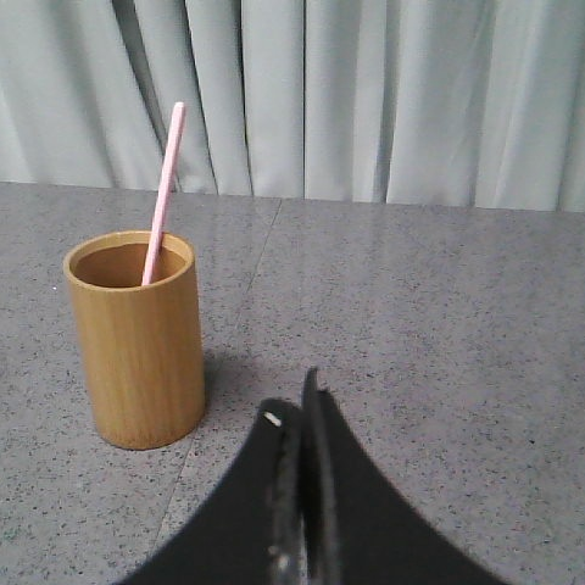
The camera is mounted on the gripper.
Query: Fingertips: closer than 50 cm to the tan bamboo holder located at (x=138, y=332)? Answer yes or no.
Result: yes
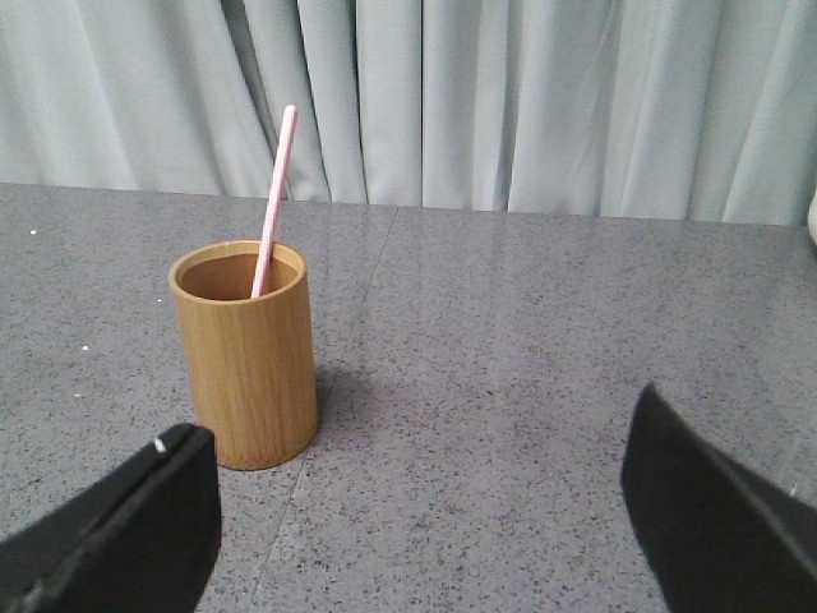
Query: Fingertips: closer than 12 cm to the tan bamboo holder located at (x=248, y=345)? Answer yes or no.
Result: no
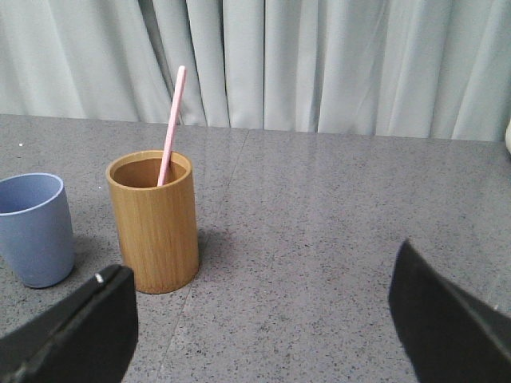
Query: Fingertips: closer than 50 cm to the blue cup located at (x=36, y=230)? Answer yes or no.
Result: yes
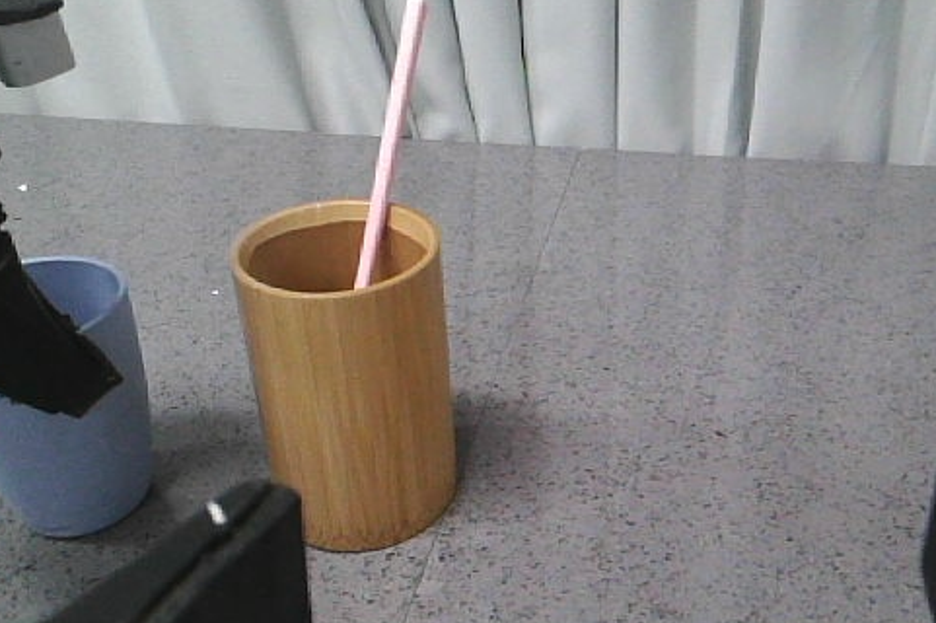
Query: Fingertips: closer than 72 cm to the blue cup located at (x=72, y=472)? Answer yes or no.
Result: yes
